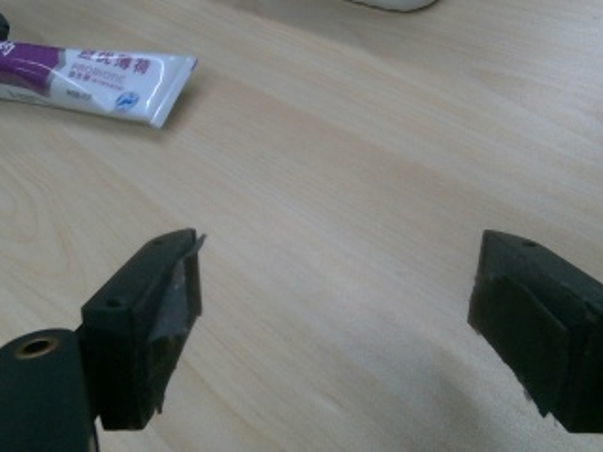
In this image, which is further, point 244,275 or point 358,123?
point 358,123

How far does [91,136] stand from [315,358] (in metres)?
0.17

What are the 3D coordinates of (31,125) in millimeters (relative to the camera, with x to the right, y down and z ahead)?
(-155, -58, 231)

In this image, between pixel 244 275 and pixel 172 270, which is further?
pixel 244 275

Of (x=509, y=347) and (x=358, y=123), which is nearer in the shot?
(x=509, y=347)

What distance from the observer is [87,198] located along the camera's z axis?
0.19 meters

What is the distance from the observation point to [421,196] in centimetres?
16.6

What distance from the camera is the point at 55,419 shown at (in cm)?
5.0

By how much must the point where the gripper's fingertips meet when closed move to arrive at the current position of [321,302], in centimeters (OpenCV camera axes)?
(-0.1, 1.9, 3.5)

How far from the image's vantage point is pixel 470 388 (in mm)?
125

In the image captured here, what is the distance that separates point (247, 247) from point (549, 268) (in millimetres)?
111

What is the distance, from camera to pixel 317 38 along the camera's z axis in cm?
23.4

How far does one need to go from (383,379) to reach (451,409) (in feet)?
0.07

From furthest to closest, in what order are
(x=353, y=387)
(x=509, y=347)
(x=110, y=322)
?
(x=353, y=387)
(x=509, y=347)
(x=110, y=322)

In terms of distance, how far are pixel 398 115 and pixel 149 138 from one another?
4.93 inches

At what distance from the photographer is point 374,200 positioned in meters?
0.17

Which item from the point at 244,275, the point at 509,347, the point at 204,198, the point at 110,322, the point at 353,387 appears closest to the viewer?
the point at 110,322

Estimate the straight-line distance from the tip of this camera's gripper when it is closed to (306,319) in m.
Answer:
0.04

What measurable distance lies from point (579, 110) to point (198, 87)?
186 millimetres

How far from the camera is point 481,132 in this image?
0.18 m

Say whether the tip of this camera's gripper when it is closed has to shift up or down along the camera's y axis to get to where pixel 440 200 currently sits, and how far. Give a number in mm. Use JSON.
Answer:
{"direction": "up", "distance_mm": 19}

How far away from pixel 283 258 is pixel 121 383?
97mm

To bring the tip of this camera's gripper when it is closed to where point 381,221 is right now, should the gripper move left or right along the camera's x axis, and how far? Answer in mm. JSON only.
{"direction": "right", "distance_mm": 24}

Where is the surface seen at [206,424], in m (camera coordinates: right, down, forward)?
(-0.031, 0.064, 0.131)

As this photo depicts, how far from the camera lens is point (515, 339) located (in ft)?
0.27

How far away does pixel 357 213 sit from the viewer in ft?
0.54

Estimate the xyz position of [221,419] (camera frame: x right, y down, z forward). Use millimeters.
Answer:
(-26, 62, 131)
